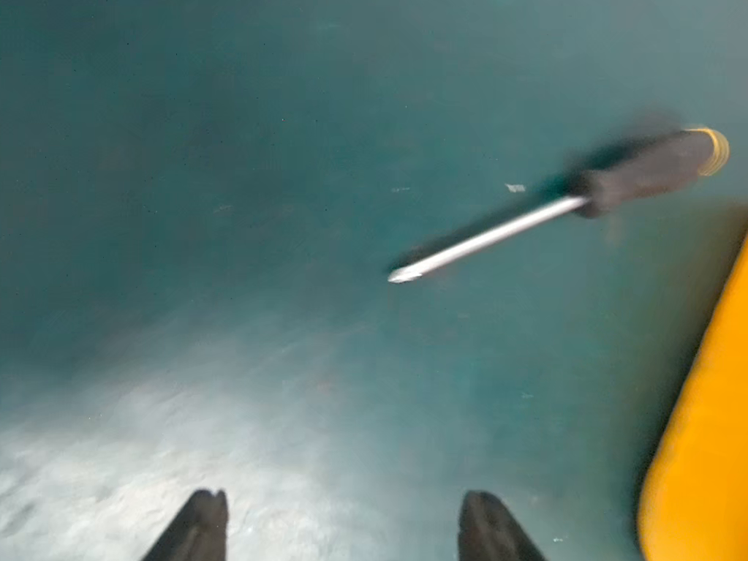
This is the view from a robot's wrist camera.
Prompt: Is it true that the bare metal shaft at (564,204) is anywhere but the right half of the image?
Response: no

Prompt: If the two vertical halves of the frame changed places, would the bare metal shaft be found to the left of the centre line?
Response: yes

